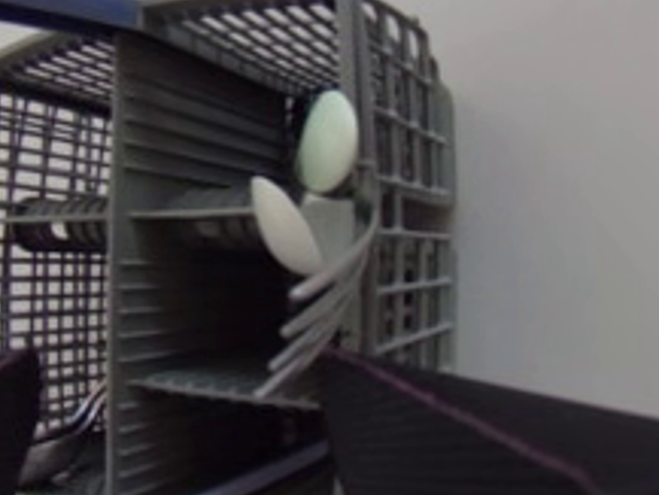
- How far does the camera sit from the surface at (651, 98)?
Options: 24 cm | 6 cm | 12 cm
- 24 cm
- How far does the camera sit from the surface at (31, 223)?
Options: 23 cm | 6 cm | 12 cm | 3 cm
- 23 cm
- How far does the camera sit from the surface at (359, 217)?
Options: 22 cm | 16 cm
- 16 cm
- How far does the camera sit from the surface at (129, 372)?
Options: 42 cm | 20 cm
- 20 cm
- How far does the camera sit from the surface at (147, 423)?
Options: 37 cm | 68 cm | 21 cm
- 21 cm
- How far does the camera sit from the surface at (447, 399)?
Options: 5 cm | 3 cm | 8 cm
- 8 cm
- Give me the range from the camera to the surface at (156, 478).
Options: 6 cm | 12 cm | 21 cm | 4 cm
- 21 cm
